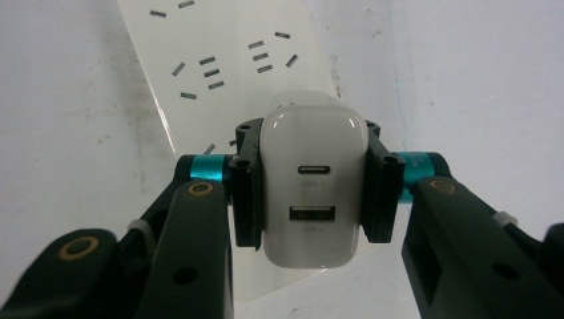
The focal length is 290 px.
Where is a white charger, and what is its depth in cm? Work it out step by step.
Pixel: (314, 132)
Edges: (264, 180), (362, 180)
Apparent size = 362 - 264 = 98 px
Physical size ≈ 3.0 cm
Distance = focal length * physical size / apparent size = 290 * 3.0 / 98 = 8.9 cm
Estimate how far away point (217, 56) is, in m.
0.141
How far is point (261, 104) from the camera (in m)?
0.143
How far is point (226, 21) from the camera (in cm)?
14.2
